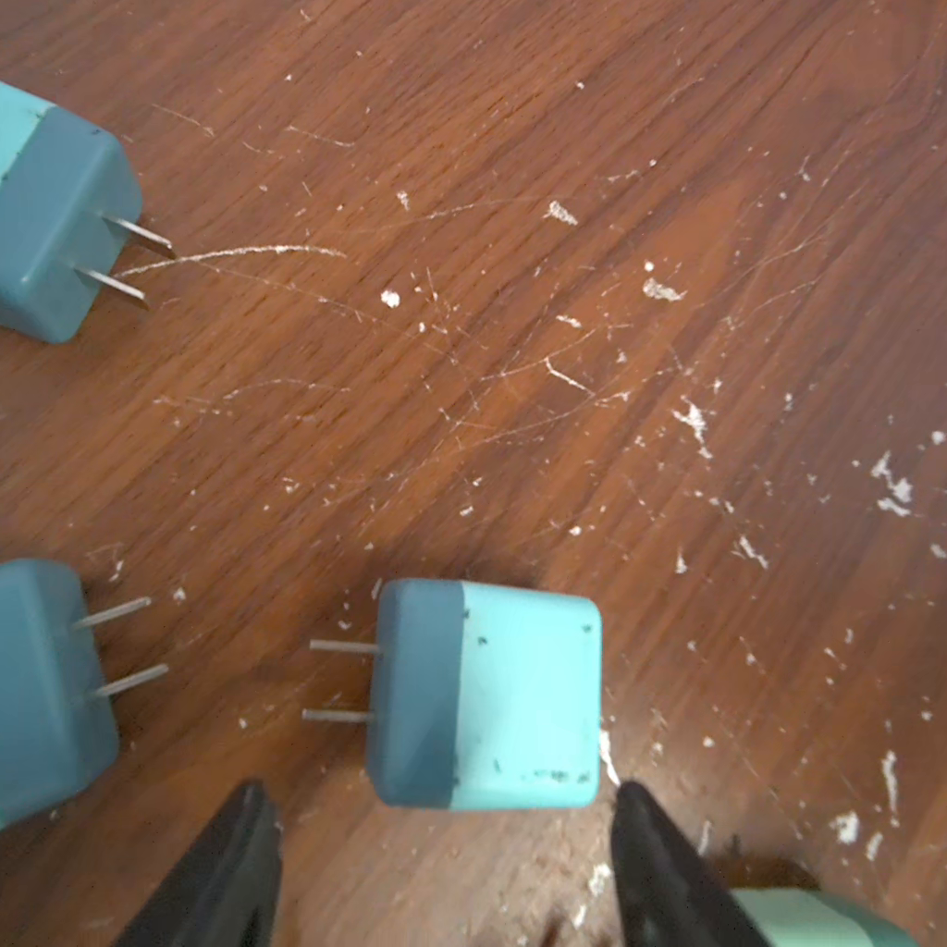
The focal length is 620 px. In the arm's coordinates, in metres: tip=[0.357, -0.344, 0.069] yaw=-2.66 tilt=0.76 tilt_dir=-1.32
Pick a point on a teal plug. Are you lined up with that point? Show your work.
Teal plug: pixel (481, 692)
Spot straight below the gripper: (408, 762)
Offset right in the picture ~ 0.014 m
Offset up in the picture ~ 0.012 m
Picture right, in the arm's axes = (cos(yaw), sin(yaw)) = (cos(-2.66), sin(-2.66)) = (-0.886, -0.463)
Picture up, in the arm's axes = (-sin(yaw), cos(yaw)) = (0.463, -0.886)
Move = offset right * picture right + offset up * picture up = 0.014 * (-0.886, -0.463) + 0.012 * (0.463, -0.886) = (-0.007, -0.017) m
Target = tip + move = (0.357, -0.344) + (-0.007, -0.017) = (0.350, -0.361) m
Length of the move = sqrt((-0.007)**2 + (-0.017)**2) = 0.018 m
Lined up (within 0.02 m)? 0.018 < 0.02, so yes
